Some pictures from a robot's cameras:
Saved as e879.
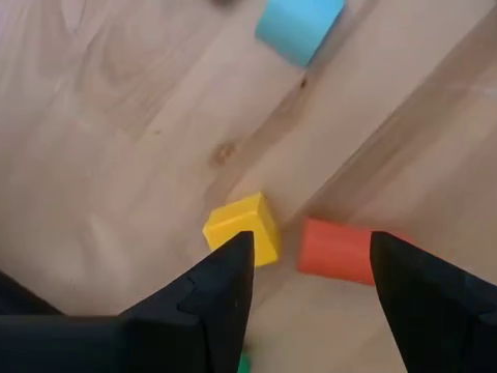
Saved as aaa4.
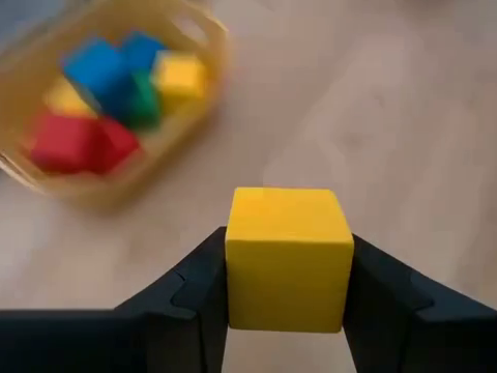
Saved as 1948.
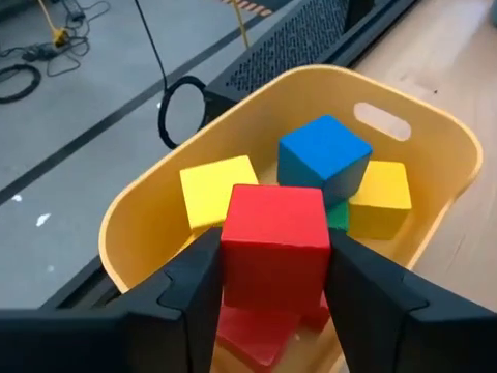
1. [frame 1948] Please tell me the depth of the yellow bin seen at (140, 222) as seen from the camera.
139 mm
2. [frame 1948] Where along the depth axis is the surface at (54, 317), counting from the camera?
35 mm
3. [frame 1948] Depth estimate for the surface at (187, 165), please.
150 mm
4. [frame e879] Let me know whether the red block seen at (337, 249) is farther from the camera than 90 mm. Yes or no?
yes
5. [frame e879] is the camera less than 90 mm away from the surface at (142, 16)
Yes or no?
no
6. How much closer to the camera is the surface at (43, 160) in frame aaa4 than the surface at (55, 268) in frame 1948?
866 mm
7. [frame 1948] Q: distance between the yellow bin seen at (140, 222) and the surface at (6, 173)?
1486 mm
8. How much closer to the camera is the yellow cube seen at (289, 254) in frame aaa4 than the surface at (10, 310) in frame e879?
134 mm
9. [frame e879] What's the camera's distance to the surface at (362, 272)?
168 mm
